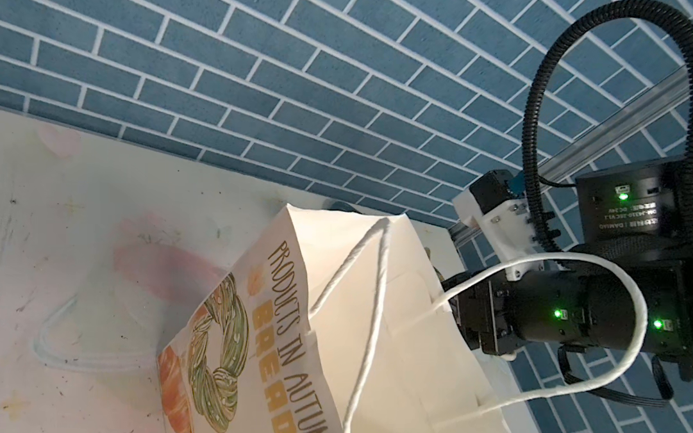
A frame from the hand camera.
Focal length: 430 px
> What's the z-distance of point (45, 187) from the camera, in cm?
The camera is 43.4 centimeters from point (45, 187).
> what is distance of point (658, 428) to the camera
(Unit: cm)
I'd estimate 79.4 centimeters.
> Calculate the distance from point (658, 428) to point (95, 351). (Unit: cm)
About 85.0 centimeters, straight-line.
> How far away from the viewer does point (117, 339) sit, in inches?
About 15.8 inches from the camera.
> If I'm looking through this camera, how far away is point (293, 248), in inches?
It's 9.8 inches away.
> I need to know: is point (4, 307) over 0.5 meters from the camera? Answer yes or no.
No.
